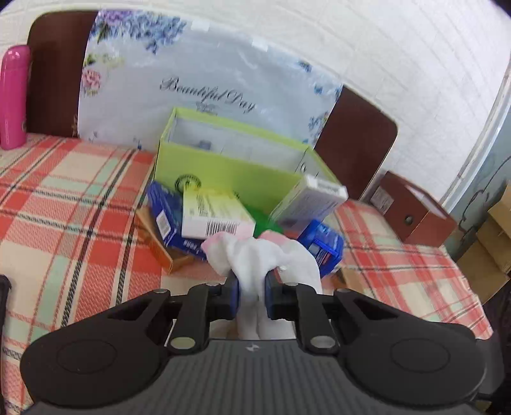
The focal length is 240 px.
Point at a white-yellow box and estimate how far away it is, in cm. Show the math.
Location: (214, 214)
Endpoints: (182, 211), (250, 214)
Size in the image = √((250 − 182)² + (214 − 211)²) = 68 px
Physical size ≈ 6.6 cm
Depth = focal length × physical size / size in the image = 240 × 6.6 / 68 = 23.3 cm
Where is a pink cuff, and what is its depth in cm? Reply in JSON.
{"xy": [255, 255], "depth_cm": 13.5}
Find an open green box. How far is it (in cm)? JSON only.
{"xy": [230, 174], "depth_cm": 30.3}
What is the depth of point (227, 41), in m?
0.314
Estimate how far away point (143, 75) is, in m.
0.317
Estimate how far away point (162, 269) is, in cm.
23.7
